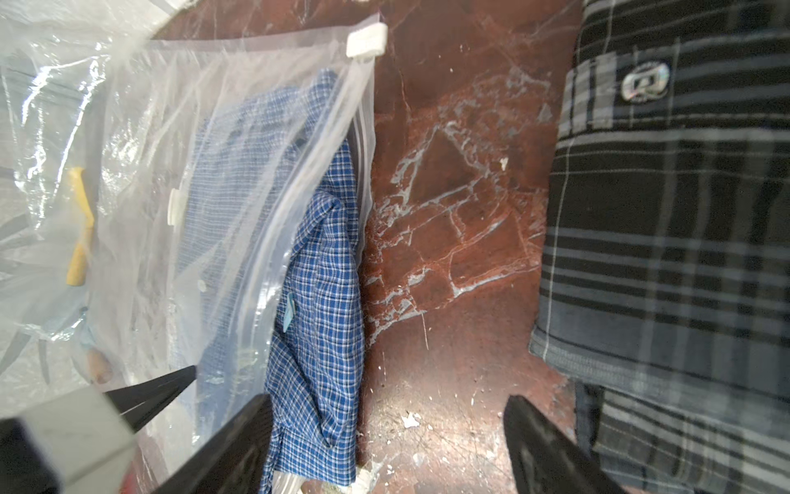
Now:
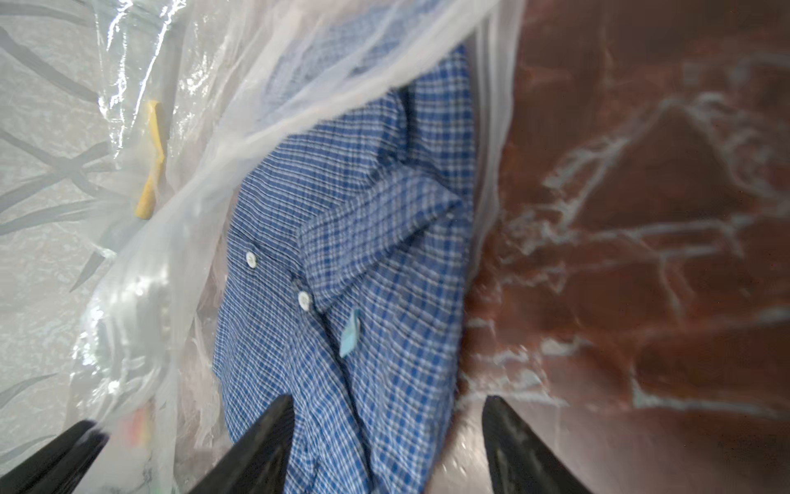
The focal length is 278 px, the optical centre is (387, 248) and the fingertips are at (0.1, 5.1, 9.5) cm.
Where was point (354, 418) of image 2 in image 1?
[302, 378]
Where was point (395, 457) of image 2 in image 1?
[332, 390]
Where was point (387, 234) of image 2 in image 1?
[300, 232]
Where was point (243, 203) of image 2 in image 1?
[189, 241]
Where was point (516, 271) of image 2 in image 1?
[387, 238]
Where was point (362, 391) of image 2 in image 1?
[305, 355]
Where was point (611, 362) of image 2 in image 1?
[440, 276]
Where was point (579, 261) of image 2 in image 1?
[415, 223]
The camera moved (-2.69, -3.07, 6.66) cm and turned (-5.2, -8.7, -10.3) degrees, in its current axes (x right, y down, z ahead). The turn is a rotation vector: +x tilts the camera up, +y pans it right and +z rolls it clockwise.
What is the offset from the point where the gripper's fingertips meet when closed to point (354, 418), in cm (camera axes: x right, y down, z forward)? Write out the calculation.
Match in image 1: (302, 378)
Lens distortion: small
Without the rotation = (302, 378) rotated by (5.2, 8.7, 10.3) degrees = (330, 332)
Disparity in y = 332 - 418 = -86 px
Pixels from centre = 332 - 248 = 84 px
Depth = (focal length * move down - pixels from centre * move ahead) / disparity = (278 * (-3.07) - 84 * 6.66) / (-86) = (-853.46 - 559.44) / (-86) = -1412.9 / (-86) = 16.4 cm
Right of the camera ~ -2.0 cm
Down from the camera ~ 9.4 cm
Offset = (right, down, depth) - fingertips = (-2.0, 9.4, 16.4) - (0.1, 5.1, 9.5) = (-2.1, 4.3, 6.9) cm
Between the fingers? no
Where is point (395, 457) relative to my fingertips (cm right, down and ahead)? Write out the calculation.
Match in image 1: (332, 390)
Lens distortion: small
Without the rotation = (332, 390) rotated by (5.2, 8.7, 10.3) degrees = (355, 349)
Disparity in y = 349 - 457 = -108 px
Pixels from centre = 349 - 248 = 101 px
Depth = (focal length * move down - pixels from centre * move ahead) / disparity = (278 * (-3.07) - 101 * 6.66) / (-108) = (-853.46 - 672.66) / (-108) = -1526.12 / (-108) = 14.1 cm
Right of the camera ~ 0.4 cm
Down from the camera ~ 9.9 cm
Offset = (right, down, depth) - fingertips = (0.4, 9.9, 14.1) - (0.1, 5.1, 9.5) = (0.3, 4.8, 4.6) cm
Between the fingers? no
